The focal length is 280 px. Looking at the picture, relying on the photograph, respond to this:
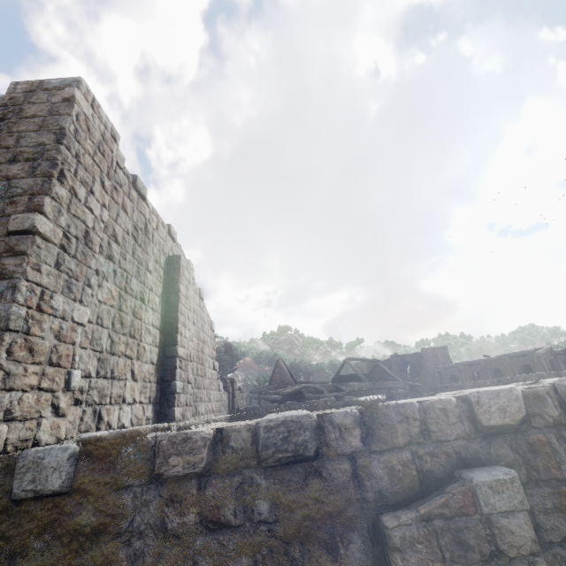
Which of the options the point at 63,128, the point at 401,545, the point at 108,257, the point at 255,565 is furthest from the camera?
the point at 108,257

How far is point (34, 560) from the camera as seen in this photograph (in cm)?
273

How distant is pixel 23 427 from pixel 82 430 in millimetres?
1603

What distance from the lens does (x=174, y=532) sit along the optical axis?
9.23ft

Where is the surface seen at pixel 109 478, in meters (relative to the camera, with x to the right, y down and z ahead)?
(-1.83, 2.06, 2.98)

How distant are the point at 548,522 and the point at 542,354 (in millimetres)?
27794

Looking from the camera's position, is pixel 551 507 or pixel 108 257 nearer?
pixel 551 507

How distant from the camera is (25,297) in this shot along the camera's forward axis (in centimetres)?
360

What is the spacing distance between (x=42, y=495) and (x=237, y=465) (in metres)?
2.01

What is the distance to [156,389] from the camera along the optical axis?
7473 millimetres

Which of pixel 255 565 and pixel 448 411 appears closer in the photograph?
pixel 255 565

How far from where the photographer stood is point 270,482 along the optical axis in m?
2.96

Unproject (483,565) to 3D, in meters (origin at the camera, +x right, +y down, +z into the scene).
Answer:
(1.72, 2.42, 2.43)

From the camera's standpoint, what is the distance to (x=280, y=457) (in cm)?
298

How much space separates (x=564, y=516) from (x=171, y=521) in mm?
3915

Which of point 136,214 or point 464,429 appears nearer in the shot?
point 464,429

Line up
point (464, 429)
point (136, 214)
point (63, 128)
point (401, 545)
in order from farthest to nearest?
1. point (136, 214)
2. point (63, 128)
3. point (464, 429)
4. point (401, 545)

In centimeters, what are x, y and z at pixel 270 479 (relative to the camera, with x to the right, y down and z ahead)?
(-13, 205, 295)

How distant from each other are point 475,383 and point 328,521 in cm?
2370

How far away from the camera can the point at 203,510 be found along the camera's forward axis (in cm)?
286

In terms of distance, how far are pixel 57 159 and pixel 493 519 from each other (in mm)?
6959

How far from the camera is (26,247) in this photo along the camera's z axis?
147 inches

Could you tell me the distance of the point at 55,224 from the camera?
4.19 meters
